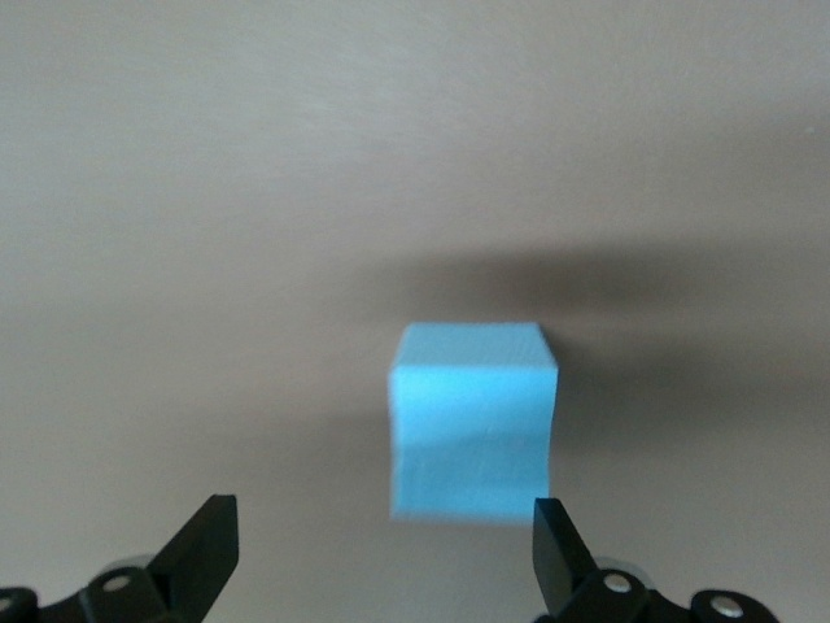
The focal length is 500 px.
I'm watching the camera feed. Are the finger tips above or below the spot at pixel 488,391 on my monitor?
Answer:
The finger tips appear below the spot at pixel 488,391 in the shot.
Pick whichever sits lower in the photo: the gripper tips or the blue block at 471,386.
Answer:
The gripper tips are lower in the photo.
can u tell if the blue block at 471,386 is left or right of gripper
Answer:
From what I can see, right.
